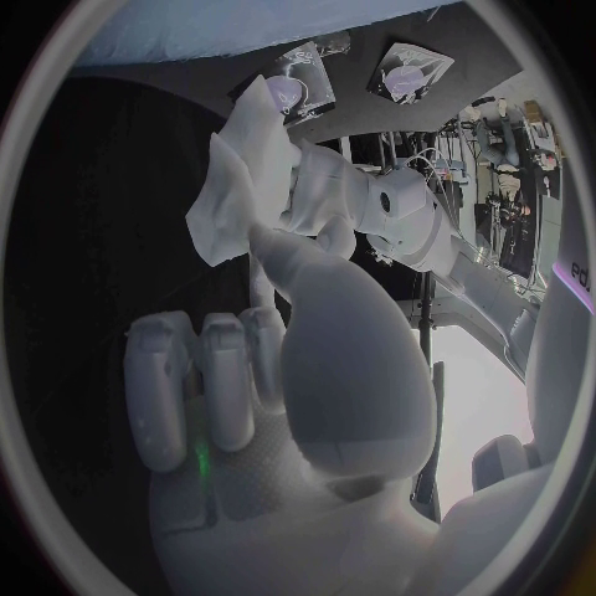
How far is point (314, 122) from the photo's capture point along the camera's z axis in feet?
1.265

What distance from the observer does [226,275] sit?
757 mm

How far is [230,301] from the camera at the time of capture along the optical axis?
0.775 meters

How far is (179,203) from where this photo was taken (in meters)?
0.476

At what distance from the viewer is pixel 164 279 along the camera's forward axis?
43.2 cm

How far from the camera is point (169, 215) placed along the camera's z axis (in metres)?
0.443

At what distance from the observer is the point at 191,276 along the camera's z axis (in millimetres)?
543

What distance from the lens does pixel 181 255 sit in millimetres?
499
